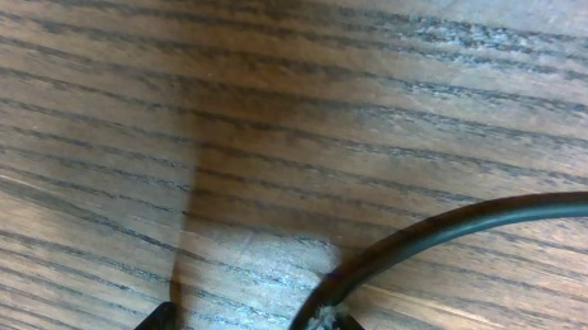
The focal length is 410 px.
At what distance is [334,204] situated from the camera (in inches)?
3.29

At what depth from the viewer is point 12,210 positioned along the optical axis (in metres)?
0.084

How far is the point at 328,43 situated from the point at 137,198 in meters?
0.048

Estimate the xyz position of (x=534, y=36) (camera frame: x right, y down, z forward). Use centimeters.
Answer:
(3.9, -2.1, 7.2)

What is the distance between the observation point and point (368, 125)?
0.077 m

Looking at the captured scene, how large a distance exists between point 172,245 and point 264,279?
0.071ft

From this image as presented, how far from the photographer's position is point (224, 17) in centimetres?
7.0

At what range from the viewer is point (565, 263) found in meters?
0.089

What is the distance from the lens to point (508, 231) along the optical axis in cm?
8.6

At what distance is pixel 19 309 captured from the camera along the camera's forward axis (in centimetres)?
9.4

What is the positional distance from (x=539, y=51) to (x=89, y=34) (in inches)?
3.04

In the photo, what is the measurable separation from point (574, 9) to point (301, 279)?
6.9 cm

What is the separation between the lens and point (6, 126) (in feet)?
0.252

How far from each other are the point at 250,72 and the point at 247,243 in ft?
0.117

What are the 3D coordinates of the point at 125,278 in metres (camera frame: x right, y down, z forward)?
(-0.039, 0.026, 0.090)

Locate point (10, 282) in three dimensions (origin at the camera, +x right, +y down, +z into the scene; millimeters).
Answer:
(-67, 28, 91)

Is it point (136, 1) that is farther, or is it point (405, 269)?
point (405, 269)

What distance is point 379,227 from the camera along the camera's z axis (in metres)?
0.085

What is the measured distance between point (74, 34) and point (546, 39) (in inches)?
3.18

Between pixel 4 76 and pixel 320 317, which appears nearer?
pixel 4 76

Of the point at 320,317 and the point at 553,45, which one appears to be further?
the point at 320,317
